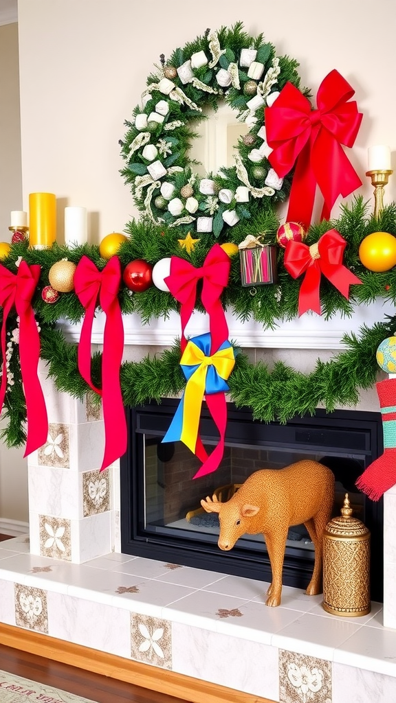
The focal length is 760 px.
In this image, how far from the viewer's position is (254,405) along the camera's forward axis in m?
2.01

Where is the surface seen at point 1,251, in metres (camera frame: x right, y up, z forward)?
(-0.68, 0.35, 2.61)

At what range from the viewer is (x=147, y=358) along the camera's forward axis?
2275 mm

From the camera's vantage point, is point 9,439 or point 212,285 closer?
point 212,285

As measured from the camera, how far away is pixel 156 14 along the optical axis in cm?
240

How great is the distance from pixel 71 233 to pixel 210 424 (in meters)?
0.77

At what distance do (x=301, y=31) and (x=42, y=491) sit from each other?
171 centimetres

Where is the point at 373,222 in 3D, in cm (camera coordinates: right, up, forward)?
(42, 31, 183)

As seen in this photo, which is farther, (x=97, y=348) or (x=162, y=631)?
(x=97, y=348)

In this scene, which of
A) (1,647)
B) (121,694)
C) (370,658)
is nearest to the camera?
(370,658)

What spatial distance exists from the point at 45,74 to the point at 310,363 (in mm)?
1420

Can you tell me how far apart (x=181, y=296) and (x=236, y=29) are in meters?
0.81

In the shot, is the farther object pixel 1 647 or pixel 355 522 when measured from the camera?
pixel 1 647

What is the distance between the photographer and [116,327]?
2260 mm

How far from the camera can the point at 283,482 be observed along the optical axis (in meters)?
2.09

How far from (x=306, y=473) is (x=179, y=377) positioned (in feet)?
1.49

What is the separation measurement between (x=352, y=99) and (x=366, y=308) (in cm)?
58

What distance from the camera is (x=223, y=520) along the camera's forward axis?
6.63 feet

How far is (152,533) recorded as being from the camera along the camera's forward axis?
2637mm

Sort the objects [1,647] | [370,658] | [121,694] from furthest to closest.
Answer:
[1,647] > [121,694] > [370,658]

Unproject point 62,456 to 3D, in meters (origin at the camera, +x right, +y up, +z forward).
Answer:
(-0.46, -0.36, 2.59)

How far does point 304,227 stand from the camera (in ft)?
6.59

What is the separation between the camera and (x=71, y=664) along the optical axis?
229 centimetres
